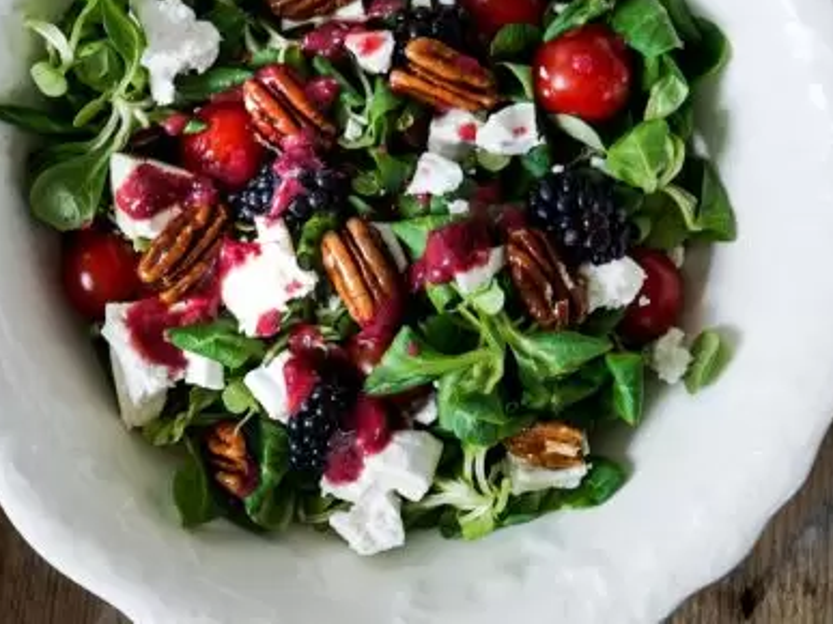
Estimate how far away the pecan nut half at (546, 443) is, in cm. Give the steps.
Opposite edges: (506, 445), (586, 445)
Physical size ≈ 2.4 cm
Apparent size = 586 − 506 = 80 px
Focal length ≈ 2210 px
Distance = focal length × physical size ÷ apparent size = 2210 × 2.4 ÷ 80 = 66.3 cm
